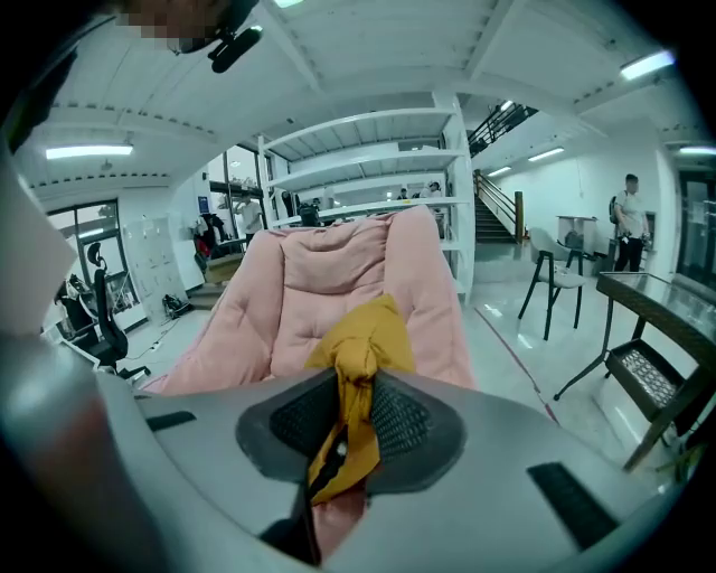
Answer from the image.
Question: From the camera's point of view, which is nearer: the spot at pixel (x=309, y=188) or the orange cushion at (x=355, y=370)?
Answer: The orange cushion at (x=355, y=370).

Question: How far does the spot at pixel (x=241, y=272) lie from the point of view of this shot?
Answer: 49.7 centimeters.

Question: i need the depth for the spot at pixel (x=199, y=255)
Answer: 308.5 centimeters.

